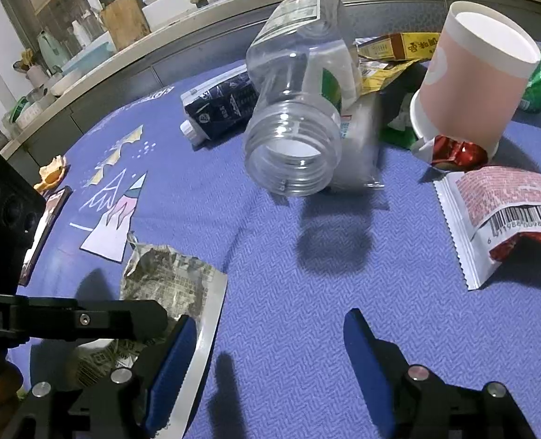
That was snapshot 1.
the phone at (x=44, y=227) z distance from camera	12.5 in
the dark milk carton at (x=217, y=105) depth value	9.4 in
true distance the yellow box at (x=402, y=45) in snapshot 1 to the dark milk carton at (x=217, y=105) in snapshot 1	6.5 in
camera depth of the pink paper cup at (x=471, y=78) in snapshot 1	3.9 in
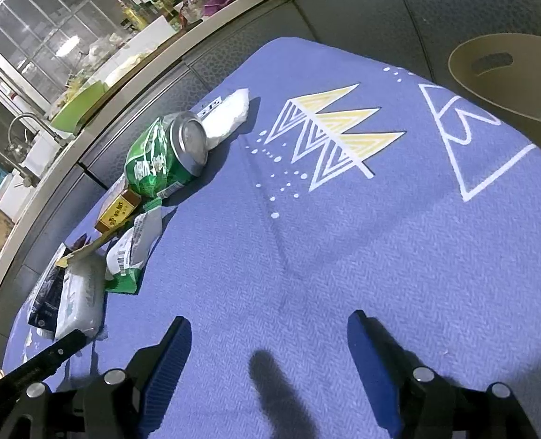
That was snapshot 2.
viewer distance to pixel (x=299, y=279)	5.7 in
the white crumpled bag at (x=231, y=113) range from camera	11.3 in
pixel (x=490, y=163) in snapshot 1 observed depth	5.6 in
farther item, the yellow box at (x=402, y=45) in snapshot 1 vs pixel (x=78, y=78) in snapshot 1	pixel (x=78, y=78) in snapshot 1
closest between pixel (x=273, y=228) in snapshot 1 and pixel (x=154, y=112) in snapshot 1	pixel (x=273, y=228) in snapshot 1
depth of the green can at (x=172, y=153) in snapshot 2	9.4 in
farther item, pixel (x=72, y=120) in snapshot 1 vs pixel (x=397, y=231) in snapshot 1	pixel (x=72, y=120) in snapshot 1
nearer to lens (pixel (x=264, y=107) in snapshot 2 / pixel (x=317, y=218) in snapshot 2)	pixel (x=317, y=218) in snapshot 2
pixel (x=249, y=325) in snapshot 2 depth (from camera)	5.8 in
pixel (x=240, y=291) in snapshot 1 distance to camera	5.8 in
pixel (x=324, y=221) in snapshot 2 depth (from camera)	6.2 in
